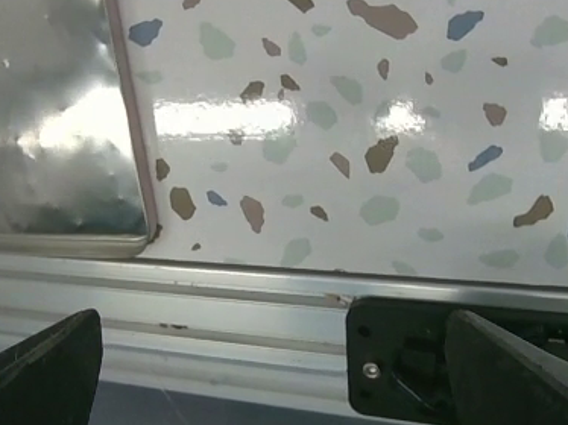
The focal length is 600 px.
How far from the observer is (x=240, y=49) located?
0.284m

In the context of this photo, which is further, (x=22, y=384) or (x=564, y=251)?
(x=564, y=251)

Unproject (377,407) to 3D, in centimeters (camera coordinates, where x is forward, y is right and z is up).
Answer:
(32.3, 5.1, -10.7)

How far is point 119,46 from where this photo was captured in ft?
0.984

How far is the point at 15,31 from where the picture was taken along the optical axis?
31.7 centimetres

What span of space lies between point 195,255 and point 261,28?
128 millimetres

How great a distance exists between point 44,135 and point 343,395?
0.223 m

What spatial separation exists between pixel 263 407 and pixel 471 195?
0.179 m

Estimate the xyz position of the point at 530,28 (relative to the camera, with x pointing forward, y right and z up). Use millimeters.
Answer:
(245, 99, 74)

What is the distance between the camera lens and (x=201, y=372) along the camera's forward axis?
1.186 feet

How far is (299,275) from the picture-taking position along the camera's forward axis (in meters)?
0.319

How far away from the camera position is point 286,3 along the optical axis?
0.888 ft

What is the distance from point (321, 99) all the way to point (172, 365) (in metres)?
0.191

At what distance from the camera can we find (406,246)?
29.5cm

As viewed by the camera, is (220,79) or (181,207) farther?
(181,207)

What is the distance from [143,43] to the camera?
0.298 metres

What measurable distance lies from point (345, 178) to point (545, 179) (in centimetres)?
9.0

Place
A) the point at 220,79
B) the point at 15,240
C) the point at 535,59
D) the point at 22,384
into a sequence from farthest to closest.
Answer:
1. the point at 15,240
2. the point at 220,79
3. the point at 535,59
4. the point at 22,384

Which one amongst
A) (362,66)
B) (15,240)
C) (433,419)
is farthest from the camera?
(15,240)

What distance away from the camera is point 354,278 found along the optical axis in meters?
0.309

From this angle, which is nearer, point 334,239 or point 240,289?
point 334,239

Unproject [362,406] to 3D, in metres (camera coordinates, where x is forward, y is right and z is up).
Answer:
(0.324, 0.043, -0.107)
